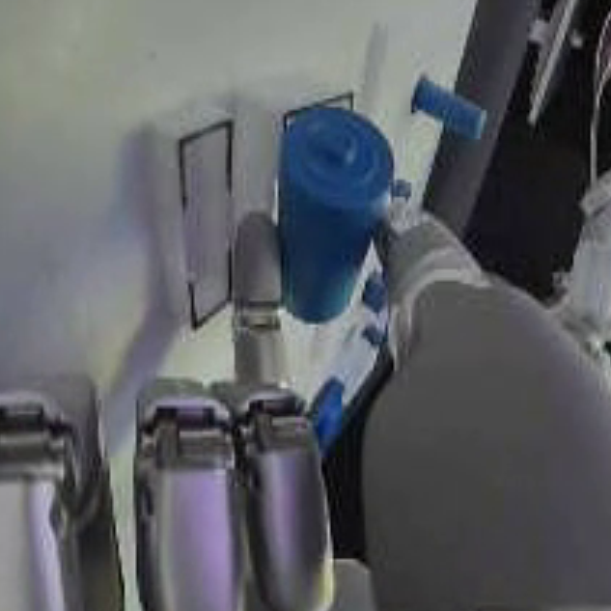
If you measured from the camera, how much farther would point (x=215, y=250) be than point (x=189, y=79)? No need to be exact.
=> Behind point (x=189, y=79), at a greater camera distance, sits point (x=215, y=250), by 2cm.
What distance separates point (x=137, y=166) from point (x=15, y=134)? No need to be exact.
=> Point (x=137, y=166) and point (x=15, y=134) sit about 3cm from each other.
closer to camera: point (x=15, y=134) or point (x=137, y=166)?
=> Between point (x=15, y=134) and point (x=137, y=166), the lens is nearest to point (x=15, y=134).
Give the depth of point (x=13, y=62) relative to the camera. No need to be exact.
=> From the viewpoint of this photo, point (x=13, y=62) is 6cm away.
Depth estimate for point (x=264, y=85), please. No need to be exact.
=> Relative to the camera, point (x=264, y=85) sits at a depth of 12cm.
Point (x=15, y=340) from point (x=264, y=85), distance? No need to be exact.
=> From point (x=15, y=340) to point (x=264, y=85) it is 10cm.
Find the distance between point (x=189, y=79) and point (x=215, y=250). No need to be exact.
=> Point (x=189, y=79) and point (x=215, y=250) sit about 4cm from each other.
